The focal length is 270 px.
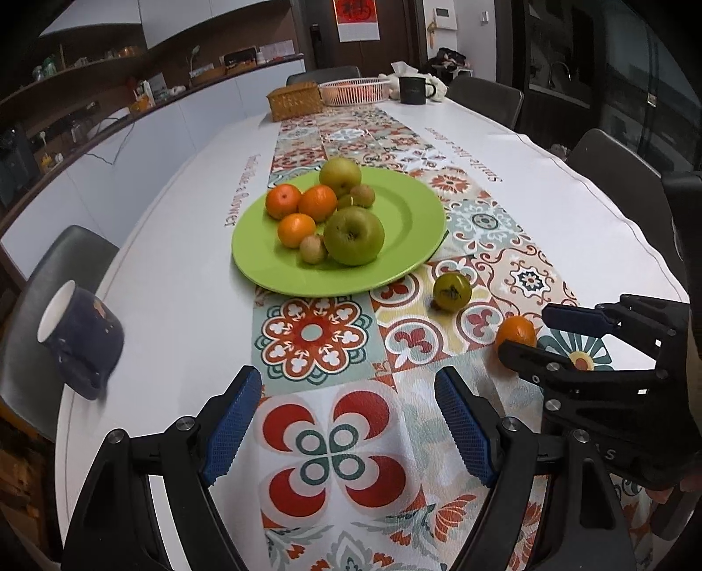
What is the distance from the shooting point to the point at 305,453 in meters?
0.147

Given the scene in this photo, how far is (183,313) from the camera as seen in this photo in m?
0.232

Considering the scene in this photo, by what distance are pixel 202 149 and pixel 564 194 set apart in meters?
0.904

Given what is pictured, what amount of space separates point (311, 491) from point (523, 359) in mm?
145

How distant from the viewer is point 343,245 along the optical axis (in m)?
0.206

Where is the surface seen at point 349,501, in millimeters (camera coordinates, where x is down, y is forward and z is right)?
(118, 125, 1)

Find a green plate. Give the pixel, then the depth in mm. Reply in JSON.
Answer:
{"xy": [404, 219], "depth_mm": 264}

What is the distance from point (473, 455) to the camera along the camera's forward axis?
0.072 metres

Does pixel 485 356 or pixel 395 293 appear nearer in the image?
pixel 485 356

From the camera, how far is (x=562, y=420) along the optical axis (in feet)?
0.230

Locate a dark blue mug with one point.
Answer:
(78, 338)

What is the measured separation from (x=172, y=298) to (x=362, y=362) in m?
0.214

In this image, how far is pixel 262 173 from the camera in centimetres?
41.3

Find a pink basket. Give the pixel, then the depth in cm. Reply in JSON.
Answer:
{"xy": [355, 91], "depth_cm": 66.4}

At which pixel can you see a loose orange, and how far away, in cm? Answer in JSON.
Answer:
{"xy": [516, 331], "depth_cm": 15.2}

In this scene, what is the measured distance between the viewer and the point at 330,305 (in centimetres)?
21.7

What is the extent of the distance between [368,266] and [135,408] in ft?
0.807

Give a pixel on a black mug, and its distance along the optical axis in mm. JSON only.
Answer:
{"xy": [411, 89], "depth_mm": 633}

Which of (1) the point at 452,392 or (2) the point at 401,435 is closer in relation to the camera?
(1) the point at 452,392

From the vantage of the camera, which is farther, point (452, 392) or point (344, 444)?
point (344, 444)

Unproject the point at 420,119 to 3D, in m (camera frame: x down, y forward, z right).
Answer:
(-0.441, 0.543, 0.179)

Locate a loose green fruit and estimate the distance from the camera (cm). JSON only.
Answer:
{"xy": [451, 292], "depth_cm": 18.3}

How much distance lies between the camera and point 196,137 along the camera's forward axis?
56.75 inches
